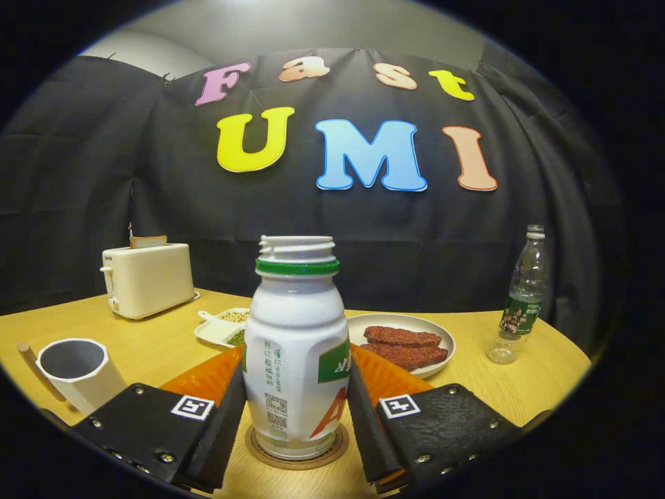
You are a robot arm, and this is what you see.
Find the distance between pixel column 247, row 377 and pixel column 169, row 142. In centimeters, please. 100.4 cm
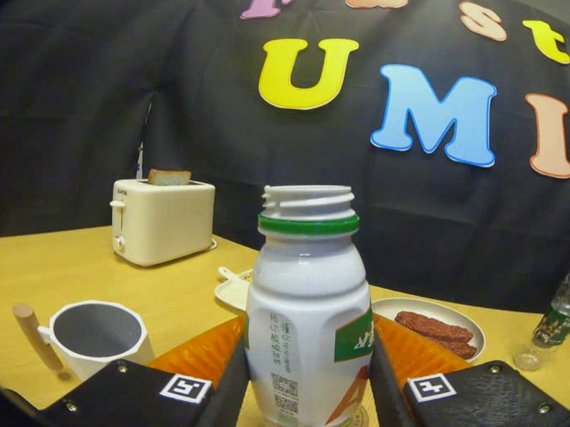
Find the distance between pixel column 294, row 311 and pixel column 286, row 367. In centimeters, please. 3.1 cm
